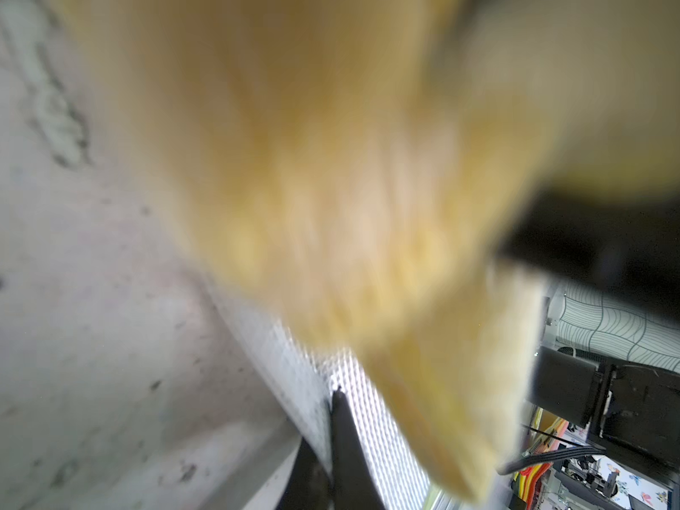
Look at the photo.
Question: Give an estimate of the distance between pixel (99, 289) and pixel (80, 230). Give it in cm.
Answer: Roughly 0.9 centimetres

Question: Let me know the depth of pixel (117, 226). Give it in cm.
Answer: Roughly 4.3 centimetres

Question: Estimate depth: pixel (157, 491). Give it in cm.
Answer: Roughly 5.7 centimetres

